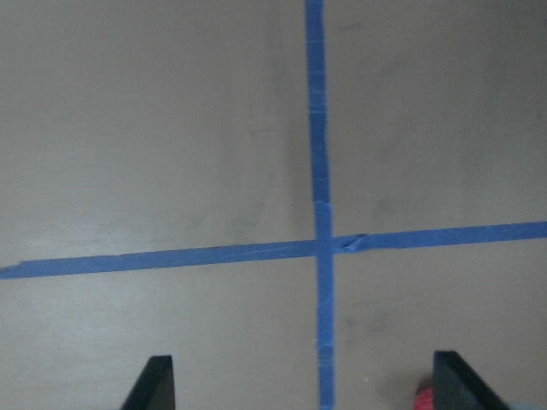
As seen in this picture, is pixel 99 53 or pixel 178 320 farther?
pixel 178 320

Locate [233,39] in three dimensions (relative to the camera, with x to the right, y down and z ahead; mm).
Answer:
(-21, -87, 226)

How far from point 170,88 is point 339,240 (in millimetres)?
125

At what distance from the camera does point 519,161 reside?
0.24m

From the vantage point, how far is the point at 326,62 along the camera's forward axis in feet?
0.75

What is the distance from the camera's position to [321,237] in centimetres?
24.4

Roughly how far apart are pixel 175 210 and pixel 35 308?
10.0 cm

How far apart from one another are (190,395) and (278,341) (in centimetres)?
6.3

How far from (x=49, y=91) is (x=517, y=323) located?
0.979 ft

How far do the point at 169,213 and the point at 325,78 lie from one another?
0.11 m

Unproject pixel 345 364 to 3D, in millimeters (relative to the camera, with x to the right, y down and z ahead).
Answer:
(43, 96, 256)

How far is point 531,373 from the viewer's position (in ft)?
0.86

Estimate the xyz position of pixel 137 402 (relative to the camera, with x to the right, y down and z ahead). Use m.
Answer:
(-0.037, 0.054, 0.115)

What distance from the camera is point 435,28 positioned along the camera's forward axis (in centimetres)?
22.9

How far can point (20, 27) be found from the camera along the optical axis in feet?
0.72

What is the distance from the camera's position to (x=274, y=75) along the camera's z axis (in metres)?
0.23

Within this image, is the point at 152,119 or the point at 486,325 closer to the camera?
the point at 152,119

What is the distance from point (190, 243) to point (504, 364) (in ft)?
0.67

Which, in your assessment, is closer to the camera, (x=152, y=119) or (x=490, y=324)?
(x=152, y=119)

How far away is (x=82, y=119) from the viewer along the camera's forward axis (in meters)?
0.23

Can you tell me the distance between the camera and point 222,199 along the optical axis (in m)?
0.24
